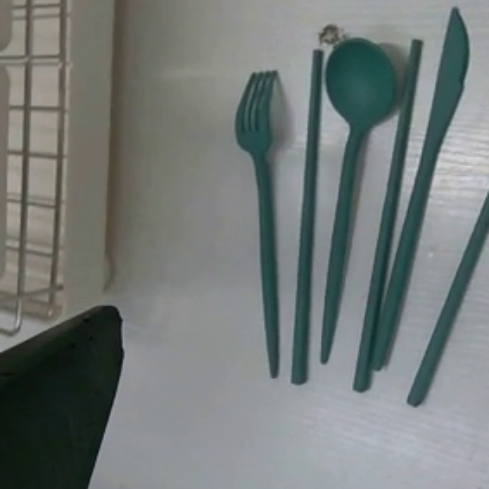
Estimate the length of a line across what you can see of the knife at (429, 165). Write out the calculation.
True span: about 18.1 cm
Edges: (382, 366), (463, 23)
Span in pixels = sqrt((463 - 382)^2 + (366 - 23)^2) = 352 px
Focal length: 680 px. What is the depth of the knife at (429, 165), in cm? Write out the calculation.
Depth = focal length * true span / span in pixels = 680 * 18.1 / 352 = 35.0 cm
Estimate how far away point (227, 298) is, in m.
0.42
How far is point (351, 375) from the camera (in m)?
0.38
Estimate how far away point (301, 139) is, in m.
0.38
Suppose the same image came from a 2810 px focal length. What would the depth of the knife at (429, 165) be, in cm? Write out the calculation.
Depth = focal length * true span / span in pixels = 2810 * 18.1 / 352 = 144.5 cm
